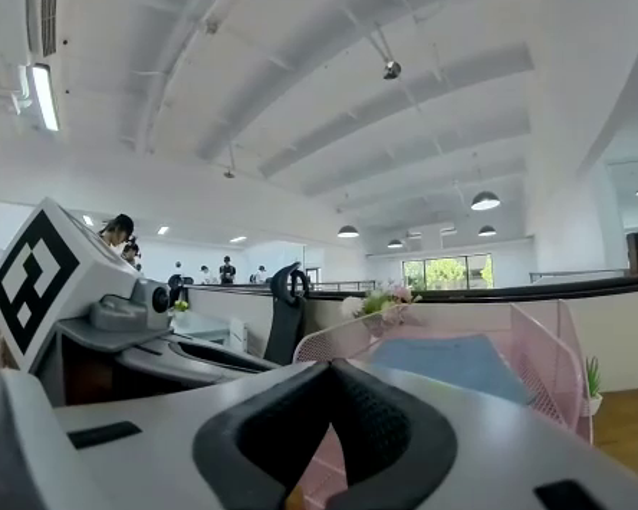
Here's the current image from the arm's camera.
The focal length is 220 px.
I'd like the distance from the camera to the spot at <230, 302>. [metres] 1.450 m
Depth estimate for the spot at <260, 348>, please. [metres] 1.226 m
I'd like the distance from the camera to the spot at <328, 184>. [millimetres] 5036 mm
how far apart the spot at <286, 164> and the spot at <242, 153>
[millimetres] 943 mm
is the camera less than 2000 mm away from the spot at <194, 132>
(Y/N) N
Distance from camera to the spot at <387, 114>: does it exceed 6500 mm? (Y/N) N
